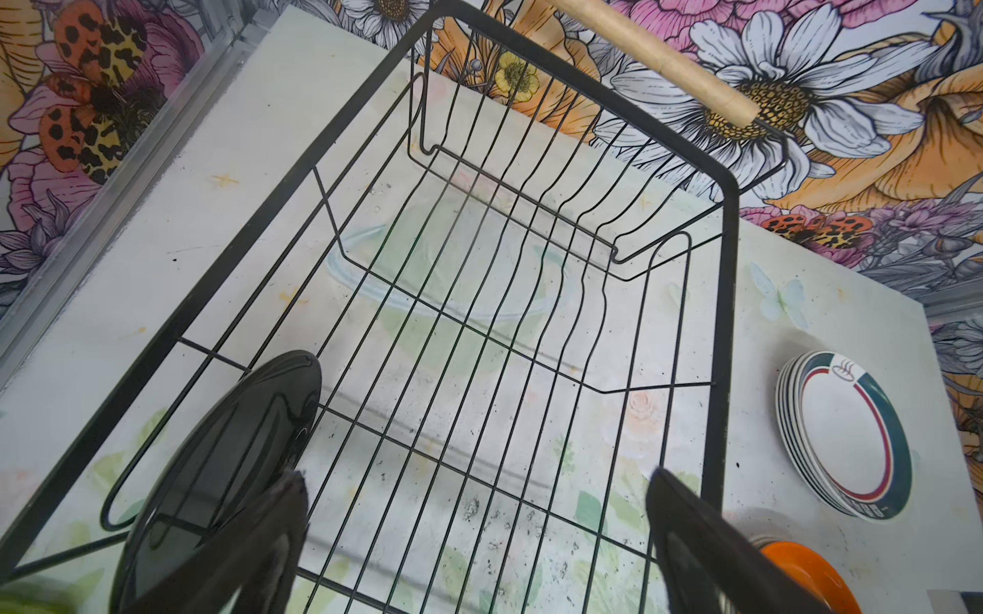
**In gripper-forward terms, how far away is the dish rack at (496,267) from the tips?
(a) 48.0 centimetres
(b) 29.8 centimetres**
(b)

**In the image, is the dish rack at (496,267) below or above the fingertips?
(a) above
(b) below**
(a)

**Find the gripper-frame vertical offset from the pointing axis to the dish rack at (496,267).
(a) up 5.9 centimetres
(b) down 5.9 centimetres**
(b)

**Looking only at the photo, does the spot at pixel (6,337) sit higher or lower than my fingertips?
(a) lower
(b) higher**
(b)

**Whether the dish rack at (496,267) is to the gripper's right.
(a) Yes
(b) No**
(a)

